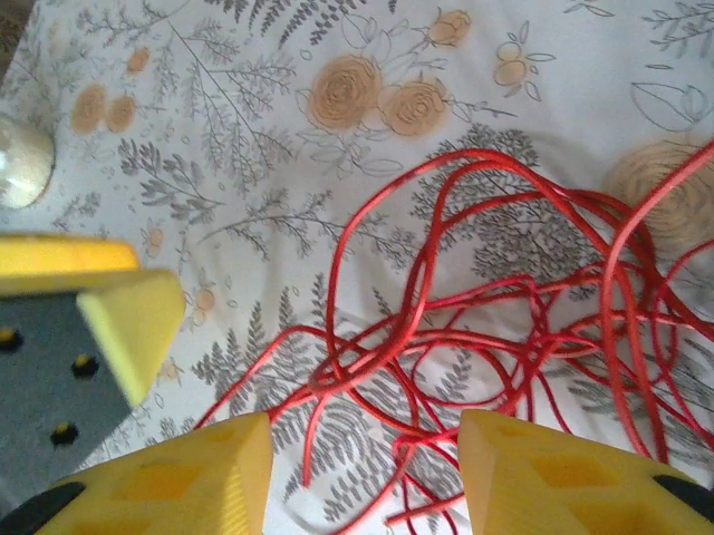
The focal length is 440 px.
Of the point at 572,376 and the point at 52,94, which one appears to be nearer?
the point at 572,376

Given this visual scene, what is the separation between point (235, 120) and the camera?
0.806 ft

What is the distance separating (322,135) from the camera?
217 millimetres

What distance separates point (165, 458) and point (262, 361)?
0.455 feet

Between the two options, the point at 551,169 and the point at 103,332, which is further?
the point at 551,169

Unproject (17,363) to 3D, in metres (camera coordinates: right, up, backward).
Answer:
(-0.077, -0.022, -0.096)

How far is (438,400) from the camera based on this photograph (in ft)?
0.559

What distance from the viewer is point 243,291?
0.223 metres

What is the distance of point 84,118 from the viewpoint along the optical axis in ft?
1.034

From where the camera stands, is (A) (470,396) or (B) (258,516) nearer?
(B) (258,516)

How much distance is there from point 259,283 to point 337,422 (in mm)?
78

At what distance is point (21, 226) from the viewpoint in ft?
1.074

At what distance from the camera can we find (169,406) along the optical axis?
0.231 meters

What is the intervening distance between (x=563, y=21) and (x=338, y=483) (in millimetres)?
212

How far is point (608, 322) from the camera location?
12.9 cm

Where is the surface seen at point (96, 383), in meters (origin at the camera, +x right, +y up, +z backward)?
(-0.067, -0.030, -0.109)

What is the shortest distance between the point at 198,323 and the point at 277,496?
3.77 inches

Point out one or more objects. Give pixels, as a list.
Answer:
- red strands (446, 323)
